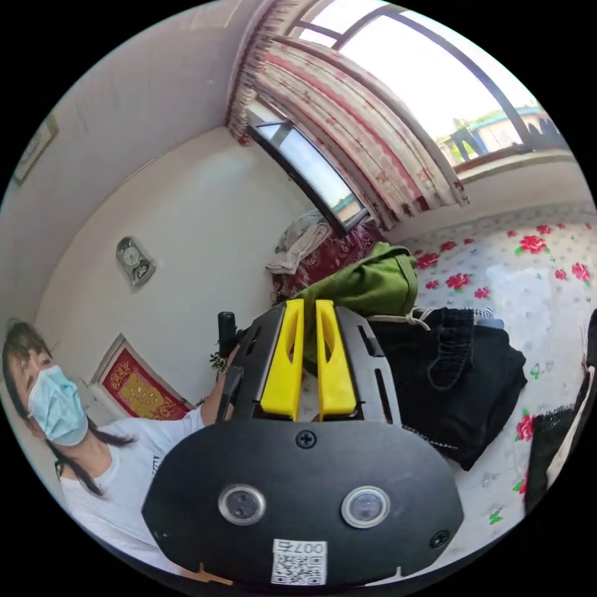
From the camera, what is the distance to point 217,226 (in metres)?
1.89

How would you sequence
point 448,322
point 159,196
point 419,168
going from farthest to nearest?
point 159,196 > point 419,168 > point 448,322

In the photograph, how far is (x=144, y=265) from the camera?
1624 mm

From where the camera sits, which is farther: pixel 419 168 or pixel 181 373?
pixel 181 373

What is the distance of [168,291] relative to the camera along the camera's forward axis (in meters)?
1.75

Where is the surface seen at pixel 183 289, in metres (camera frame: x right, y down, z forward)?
(-1.378, -0.192, 1.811)

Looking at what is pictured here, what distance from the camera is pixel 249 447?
42 millimetres

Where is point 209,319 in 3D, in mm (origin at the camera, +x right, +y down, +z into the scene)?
(-1069, 171, 1921)

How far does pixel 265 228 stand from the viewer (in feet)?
6.82

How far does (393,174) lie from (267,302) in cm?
198.0

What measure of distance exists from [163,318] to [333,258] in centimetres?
210.6

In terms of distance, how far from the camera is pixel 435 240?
1248 mm

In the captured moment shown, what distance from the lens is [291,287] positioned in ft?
6.00

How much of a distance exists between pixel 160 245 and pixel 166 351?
1314mm

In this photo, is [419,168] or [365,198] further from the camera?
[365,198]

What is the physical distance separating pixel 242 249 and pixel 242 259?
125 mm

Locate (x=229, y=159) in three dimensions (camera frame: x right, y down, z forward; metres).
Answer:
(-0.995, -2.061, 1.835)

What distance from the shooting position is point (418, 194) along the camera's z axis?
1225 mm

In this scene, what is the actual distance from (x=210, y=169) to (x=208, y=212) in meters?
0.71

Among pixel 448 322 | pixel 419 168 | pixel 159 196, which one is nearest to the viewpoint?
pixel 448 322

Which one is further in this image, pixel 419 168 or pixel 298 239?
pixel 298 239

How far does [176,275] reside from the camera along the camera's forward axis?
1771 mm

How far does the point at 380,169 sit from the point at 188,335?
2788mm
